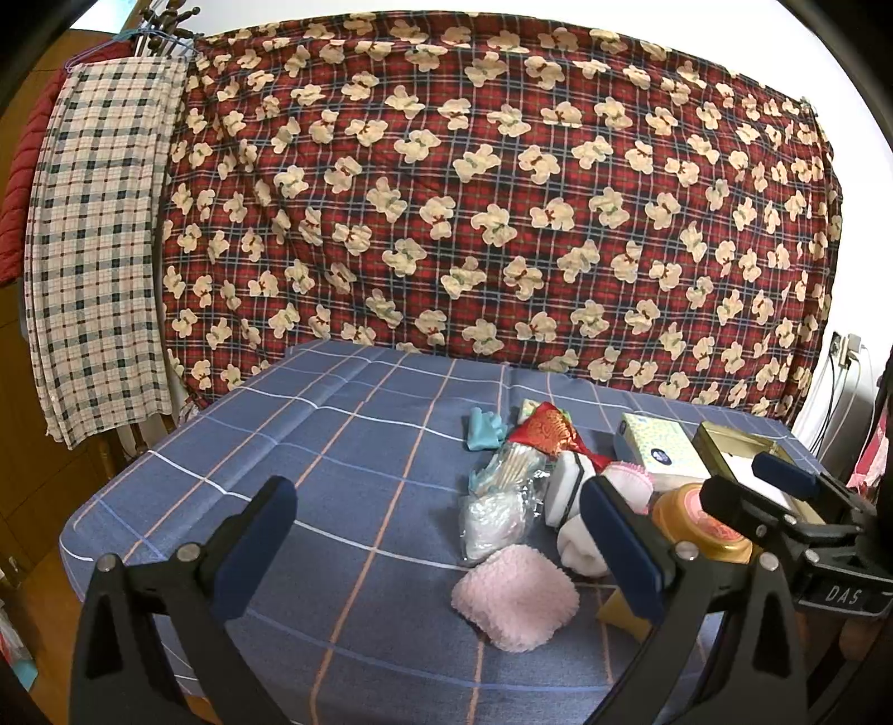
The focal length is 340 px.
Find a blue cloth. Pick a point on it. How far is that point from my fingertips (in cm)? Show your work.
Where the fingertips would meet: at (436, 470), depth ≈ 13.1 cm
Blue cloth: at (488, 431), depth ≈ 38.0 cm
Forward = object depth - fingertip depth = 38.0 - 13.1 = 24.9 cm
Right of the fingertips ≈ 5.9 cm
Down from the fingertips ≈ 2.2 cm
Straight-line distance = √(forward² + right² + down²) = √(24.9² + 5.9² + 2.2²) = 25.7 cm
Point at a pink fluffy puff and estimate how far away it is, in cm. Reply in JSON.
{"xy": [519, 598], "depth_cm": 17.5}
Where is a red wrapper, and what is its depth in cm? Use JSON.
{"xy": [547, 429], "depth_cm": 37.2}
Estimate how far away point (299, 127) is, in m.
0.48
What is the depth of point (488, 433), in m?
0.38
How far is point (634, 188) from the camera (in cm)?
44.7
